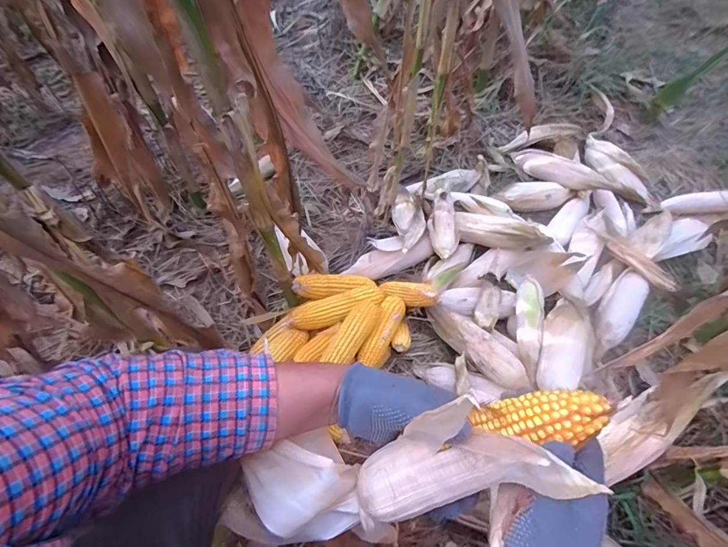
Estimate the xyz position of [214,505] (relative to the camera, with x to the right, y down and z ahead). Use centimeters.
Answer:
(-16.7, 25.8, 43.4)

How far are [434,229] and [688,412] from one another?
0.574m

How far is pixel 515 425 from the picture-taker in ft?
0.912

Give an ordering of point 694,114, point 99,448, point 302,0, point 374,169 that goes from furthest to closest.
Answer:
point 302,0 → point 694,114 → point 374,169 → point 99,448

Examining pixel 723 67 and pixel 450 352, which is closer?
pixel 450 352

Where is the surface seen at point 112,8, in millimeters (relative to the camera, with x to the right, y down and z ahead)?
(-379, -400, 589)

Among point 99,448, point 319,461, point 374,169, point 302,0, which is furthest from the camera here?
point 302,0

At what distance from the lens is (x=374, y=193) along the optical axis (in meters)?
1.071

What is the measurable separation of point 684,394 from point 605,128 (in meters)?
0.910

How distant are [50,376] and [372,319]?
1.805 ft

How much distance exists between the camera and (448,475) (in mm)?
293

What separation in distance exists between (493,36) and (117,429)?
135.3 cm

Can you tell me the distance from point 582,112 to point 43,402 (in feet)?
4.933

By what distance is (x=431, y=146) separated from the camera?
1176mm

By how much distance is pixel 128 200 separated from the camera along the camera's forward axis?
1088 millimetres

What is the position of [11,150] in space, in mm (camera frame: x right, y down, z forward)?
(-1083, -378, 1199)

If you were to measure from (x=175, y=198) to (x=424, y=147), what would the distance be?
0.744m

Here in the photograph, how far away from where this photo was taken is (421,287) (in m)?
0.811

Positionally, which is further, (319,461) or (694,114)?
(694,114)

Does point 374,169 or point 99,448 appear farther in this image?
point 374,169

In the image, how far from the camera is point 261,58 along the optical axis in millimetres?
531

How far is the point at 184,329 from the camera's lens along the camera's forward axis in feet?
1.728

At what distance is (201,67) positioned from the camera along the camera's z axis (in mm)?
446
